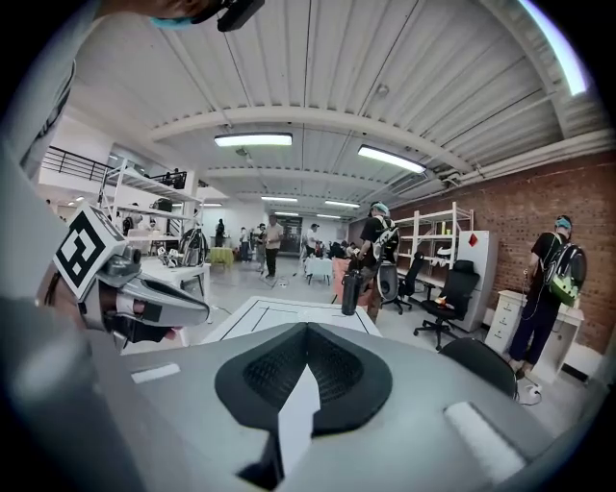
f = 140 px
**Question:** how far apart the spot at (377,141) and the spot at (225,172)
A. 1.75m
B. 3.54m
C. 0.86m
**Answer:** B.

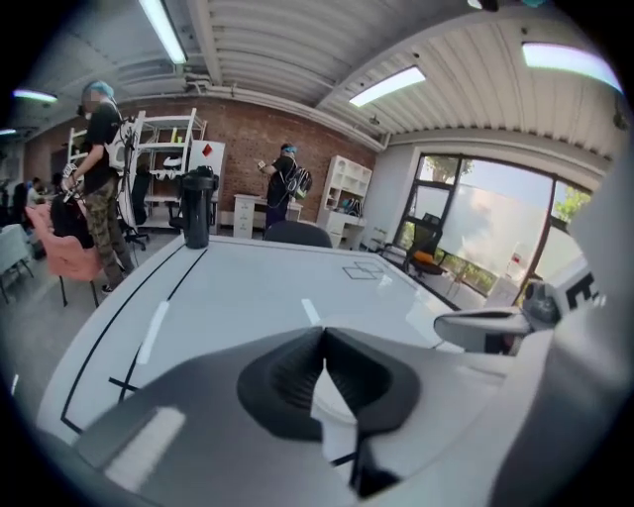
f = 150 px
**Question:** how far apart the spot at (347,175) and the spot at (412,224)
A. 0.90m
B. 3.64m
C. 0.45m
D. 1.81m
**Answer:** D.

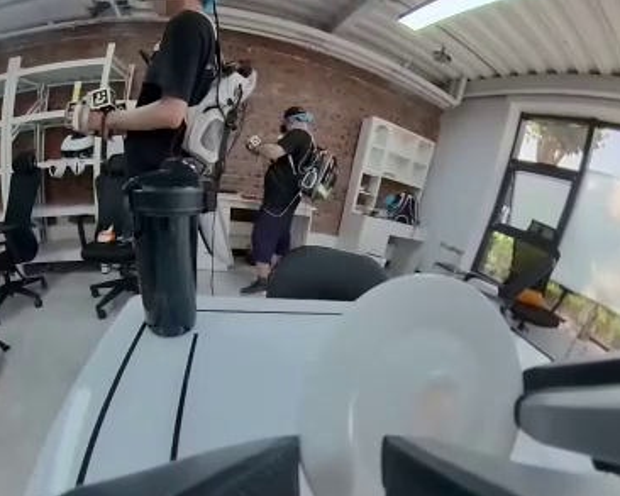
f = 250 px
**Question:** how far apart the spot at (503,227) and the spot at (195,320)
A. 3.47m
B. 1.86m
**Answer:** A.

